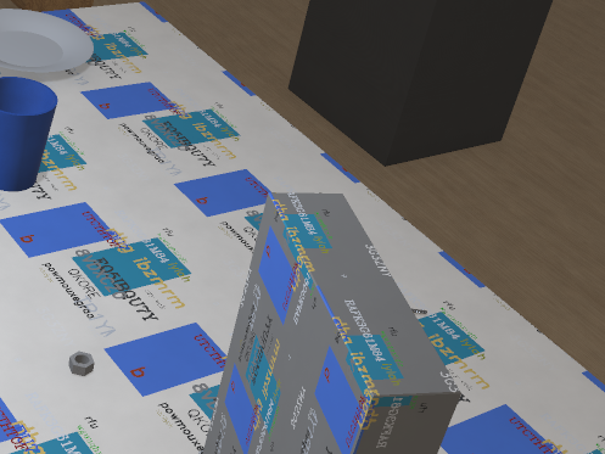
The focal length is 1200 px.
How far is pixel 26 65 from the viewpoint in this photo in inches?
57.69

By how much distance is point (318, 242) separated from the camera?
0.749m

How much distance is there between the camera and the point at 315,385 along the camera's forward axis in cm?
71.0

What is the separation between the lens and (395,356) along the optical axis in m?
0.672

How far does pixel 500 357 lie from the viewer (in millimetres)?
1197

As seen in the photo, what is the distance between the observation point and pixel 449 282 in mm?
1286

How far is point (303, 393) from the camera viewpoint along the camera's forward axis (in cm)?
72.8

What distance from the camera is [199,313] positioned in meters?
1.144

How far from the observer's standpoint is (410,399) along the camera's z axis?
65.0 cm

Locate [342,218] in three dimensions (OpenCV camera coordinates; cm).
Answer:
(2.6, -0.6, 77.9)
